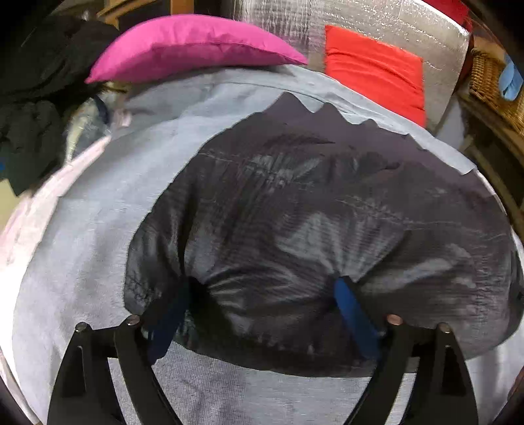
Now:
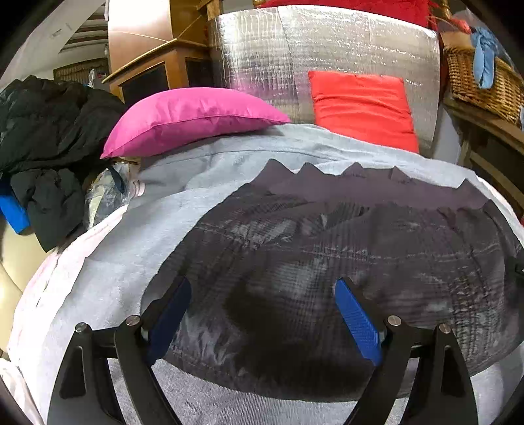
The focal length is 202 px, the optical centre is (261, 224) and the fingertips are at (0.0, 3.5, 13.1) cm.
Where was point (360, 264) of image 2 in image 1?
[395, 228]
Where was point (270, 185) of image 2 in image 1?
[284, 119]
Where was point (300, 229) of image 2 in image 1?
[333, 170]
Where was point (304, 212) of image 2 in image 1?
[333, 151]
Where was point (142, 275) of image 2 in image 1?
[124, 213]
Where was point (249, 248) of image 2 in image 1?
[275, 184]
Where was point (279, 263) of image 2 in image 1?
[313, 209]
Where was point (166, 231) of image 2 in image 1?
[155, 162]
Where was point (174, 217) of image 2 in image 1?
[165, 146]
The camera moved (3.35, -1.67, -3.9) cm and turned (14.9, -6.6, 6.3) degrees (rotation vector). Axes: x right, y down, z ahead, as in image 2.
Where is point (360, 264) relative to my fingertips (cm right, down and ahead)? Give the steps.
In image 1: (395, 228)
Lens distortion: too large to triangulate
Estimated depth ≈ 14.3 cm
Right of the camera ≈ 7.8 cm
Down from the camera ≈ 3.2 cm
Offset = (right, down, depth) - fingertips = (7.8, 3.2, 14.3) - (0.0, 3.5, 13.1) = (7.8, -0.3, 1.2) cm
Between the fingers? no
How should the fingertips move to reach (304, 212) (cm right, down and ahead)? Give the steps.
In image 1: (333, 151)
Lens distortion: too large to triangulate
Estimated depth ≈ 20.5 cm
Right of the camera = (x - centre x) · depth / focal length = (304 - 261) · 20.5 / 202 = 4.4 cm
Down from the camera = (y - centre y) · depth / focal length = (212 - 224) · 20.5 / 202 = -1.2 cm
Offset = (right, down, depth) - fingertips = (4.4, -1.2, 20.5) - (0.0, 3.5, 13.1) = (4.4, -4.7, 7.4) cm
Between the fingers? no
